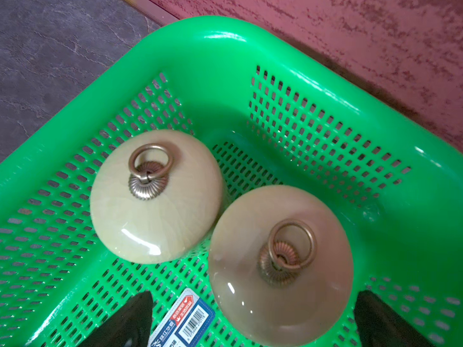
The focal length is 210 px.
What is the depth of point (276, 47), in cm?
15.4
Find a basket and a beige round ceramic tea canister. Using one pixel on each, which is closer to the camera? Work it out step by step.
Basket: pixel (210, 79), depth: about 18.6 cm
Beige round ceramic tea canister: pixel (157, 191), depth: about 12.4 cm
Compare the depths: 12.4 < 18.6
Closer: beige round ceramic tea canister
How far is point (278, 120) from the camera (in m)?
0.191
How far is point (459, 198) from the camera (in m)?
0.131
